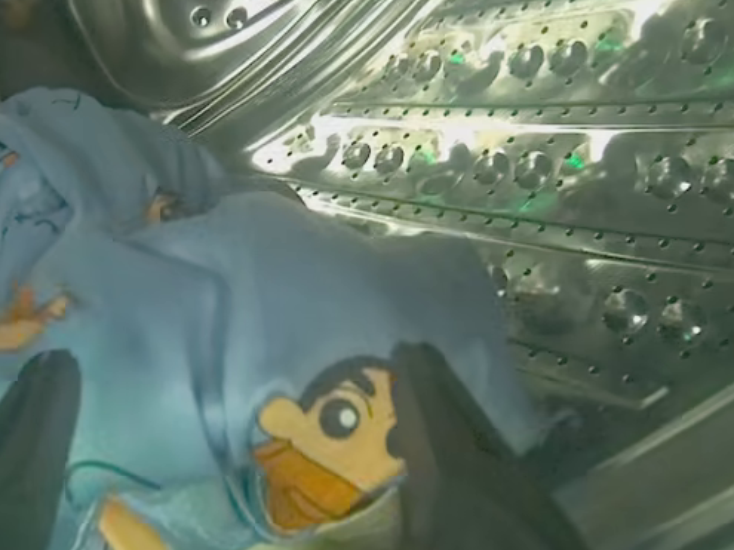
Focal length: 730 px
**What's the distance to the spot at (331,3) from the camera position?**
30.1 cm

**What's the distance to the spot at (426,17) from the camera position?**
30.0 cm

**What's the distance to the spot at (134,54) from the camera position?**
29.7 cm

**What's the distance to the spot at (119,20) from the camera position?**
28.6 cm

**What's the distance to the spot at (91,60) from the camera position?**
29.1 cm

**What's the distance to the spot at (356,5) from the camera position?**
30.3 cm

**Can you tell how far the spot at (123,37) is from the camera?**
29.2 cm

